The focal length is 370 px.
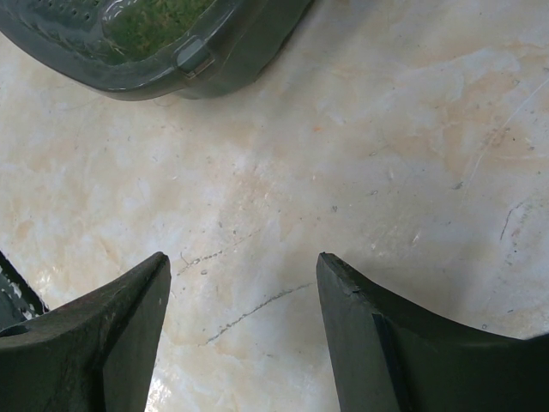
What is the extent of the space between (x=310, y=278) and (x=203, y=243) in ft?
0.206

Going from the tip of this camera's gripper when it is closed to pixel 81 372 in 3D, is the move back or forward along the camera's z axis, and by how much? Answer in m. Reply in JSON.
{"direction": "back", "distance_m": 0.080}

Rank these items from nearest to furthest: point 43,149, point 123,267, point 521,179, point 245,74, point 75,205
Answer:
point 521,179, point 245,74, point 123,267, point 75,205, point 43,149

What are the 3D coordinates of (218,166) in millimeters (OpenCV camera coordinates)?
(-31, -21, 201)

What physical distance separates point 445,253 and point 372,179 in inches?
1.65

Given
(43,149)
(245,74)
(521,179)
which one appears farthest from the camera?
(43,149)

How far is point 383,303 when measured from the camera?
93 mm

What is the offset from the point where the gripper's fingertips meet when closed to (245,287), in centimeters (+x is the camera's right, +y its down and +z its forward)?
(-0.3, 2.0, 3.7)

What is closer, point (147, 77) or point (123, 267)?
point (147, 77)

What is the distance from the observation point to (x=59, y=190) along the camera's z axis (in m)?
0.258

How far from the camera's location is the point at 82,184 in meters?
0.248

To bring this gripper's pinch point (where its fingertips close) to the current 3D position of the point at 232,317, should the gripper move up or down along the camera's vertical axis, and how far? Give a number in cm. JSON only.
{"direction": "down", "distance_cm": 3.5}

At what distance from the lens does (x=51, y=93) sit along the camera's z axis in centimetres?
27.6

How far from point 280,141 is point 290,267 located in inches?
2.46

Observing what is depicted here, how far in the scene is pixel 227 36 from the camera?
0.137 m

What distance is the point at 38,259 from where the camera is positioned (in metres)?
0.259

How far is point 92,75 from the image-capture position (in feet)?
0.512

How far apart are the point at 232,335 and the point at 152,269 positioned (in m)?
0.081

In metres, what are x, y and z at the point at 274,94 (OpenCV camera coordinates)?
(0.000, -0.057, 0.191)

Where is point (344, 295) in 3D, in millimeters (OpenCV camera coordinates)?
(20, 26, 110)

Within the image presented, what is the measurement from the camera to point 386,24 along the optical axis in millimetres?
171

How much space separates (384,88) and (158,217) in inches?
5.50

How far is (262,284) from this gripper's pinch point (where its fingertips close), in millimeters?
38

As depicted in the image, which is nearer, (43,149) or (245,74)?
(245,74)

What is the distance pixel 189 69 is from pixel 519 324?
15.4cm

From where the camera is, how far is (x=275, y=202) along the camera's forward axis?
184 mm
